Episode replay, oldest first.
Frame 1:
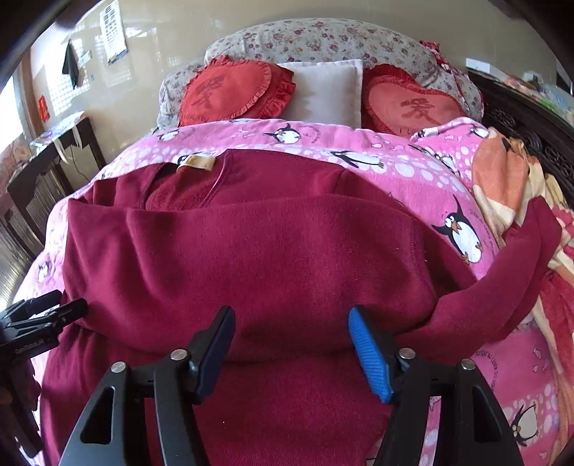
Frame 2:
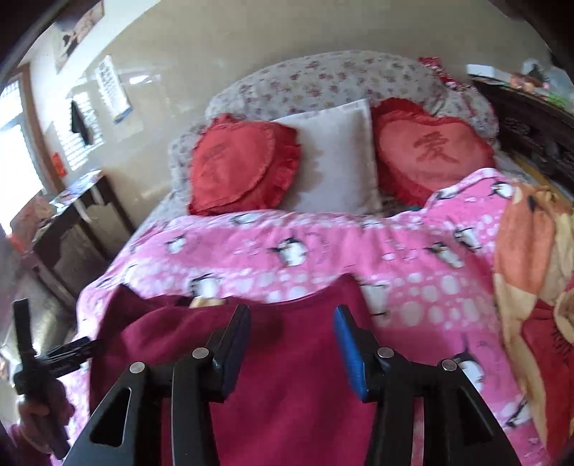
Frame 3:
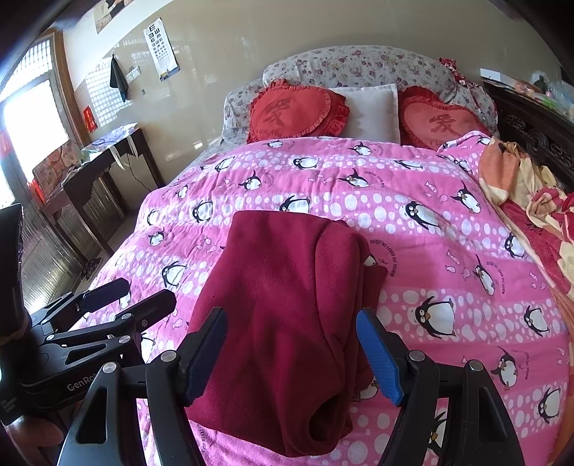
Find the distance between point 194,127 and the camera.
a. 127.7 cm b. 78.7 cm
a
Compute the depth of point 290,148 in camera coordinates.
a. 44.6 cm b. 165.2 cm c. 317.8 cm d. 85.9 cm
a
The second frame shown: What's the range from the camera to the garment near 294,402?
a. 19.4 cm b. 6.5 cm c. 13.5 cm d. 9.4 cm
c
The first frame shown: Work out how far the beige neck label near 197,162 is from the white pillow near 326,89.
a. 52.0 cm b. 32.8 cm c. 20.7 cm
a
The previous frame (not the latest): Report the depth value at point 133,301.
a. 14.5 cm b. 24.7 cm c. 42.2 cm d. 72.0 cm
b
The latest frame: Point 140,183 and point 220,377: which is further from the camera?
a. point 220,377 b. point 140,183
b
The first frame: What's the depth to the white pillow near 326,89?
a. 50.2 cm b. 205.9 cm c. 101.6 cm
a
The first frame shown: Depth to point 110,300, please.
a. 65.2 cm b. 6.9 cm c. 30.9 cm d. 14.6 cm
d
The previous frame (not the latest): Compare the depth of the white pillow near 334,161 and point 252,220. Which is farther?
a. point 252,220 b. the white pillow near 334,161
b
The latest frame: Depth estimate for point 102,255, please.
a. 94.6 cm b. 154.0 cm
b
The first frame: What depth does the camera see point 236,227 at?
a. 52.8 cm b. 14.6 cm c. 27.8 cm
b
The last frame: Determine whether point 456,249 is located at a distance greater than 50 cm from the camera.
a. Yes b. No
b
